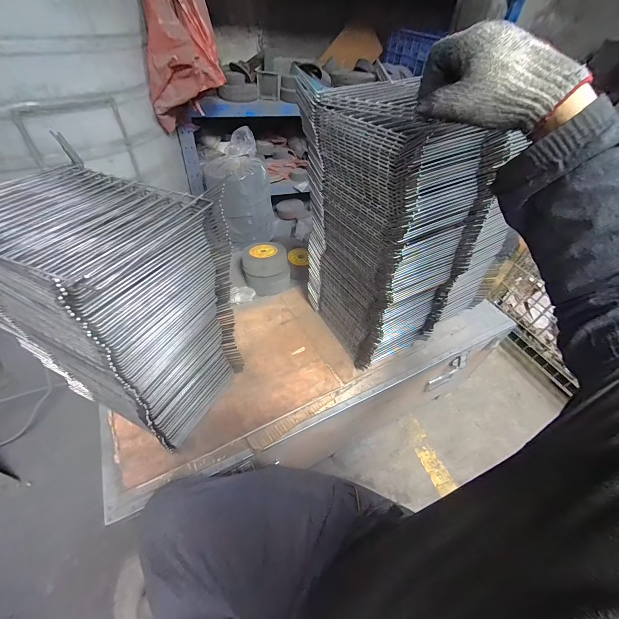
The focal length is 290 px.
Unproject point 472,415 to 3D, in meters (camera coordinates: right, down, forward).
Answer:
(0.671, 0.438, 1.211)

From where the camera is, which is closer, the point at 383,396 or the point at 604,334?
the point at 604,334

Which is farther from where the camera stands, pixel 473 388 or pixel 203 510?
pixel 473 388

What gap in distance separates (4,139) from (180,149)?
736 mm

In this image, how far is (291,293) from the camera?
0.940 metres

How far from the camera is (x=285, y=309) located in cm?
89.2

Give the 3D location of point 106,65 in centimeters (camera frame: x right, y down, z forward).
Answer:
(-70.9, -85.2, 102.3)

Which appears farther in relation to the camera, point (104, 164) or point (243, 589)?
point (104, 164)

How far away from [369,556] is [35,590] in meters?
0.993

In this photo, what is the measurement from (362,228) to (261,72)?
1502 millimetres

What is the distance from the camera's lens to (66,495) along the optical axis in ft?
3.051

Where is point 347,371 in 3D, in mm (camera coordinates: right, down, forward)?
(98, 158, 753)

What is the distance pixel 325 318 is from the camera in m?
0.855

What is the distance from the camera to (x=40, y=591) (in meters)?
0.783

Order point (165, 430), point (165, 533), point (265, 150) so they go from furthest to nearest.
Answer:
point (265, 150) > point (165, 430) > point (165, 533)

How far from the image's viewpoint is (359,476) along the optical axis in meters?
1.028

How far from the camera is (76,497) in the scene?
0.937m

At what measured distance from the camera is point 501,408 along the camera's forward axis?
125.5cm

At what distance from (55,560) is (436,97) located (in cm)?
138.4

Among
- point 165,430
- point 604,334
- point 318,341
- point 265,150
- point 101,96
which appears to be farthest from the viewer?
point 265,150

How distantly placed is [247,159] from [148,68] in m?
0.530

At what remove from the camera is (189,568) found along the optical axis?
0.437 m

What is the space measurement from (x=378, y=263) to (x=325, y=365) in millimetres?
324
